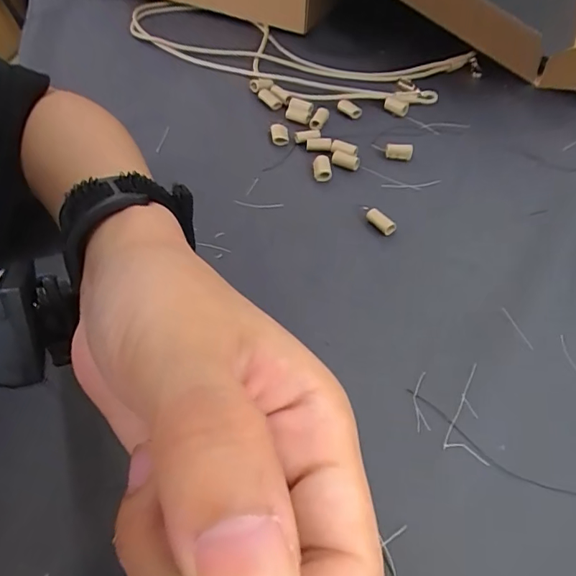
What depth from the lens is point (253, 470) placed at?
6.9 cm

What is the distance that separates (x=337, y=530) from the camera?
86mm

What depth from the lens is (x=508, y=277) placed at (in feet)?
0.97

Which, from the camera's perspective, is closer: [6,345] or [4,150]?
[6,345]

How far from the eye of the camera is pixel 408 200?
348 millimetres

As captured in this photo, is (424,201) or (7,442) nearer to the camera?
(7,442)

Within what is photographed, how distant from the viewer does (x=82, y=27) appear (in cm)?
51.9

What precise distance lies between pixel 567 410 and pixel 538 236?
0.448 ft

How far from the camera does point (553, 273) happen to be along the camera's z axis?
29.9cm

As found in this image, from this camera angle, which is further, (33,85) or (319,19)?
(319,19)

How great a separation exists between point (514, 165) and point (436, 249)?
4.98 inches

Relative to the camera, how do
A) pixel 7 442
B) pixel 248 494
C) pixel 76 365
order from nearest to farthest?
pixel 248 494
pixel 76 365
pixel 7 442

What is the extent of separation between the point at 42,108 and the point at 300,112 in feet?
0.68

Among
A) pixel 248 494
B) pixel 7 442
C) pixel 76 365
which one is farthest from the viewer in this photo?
pixel 7 442

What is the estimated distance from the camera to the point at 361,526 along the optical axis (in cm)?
8.8

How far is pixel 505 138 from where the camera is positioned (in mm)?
406

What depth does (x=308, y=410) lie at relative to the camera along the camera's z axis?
0.10m

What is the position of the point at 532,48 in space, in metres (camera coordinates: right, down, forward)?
(0.259, -0.254, 0.481)

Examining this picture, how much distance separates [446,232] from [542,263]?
0.07 meters

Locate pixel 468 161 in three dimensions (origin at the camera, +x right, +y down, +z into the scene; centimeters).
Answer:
(14.9, -10.5, 37.5)

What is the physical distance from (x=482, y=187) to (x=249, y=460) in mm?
343

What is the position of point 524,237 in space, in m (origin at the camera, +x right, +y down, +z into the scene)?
(0.170, -0.036, 0.326)

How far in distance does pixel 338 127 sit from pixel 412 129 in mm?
65
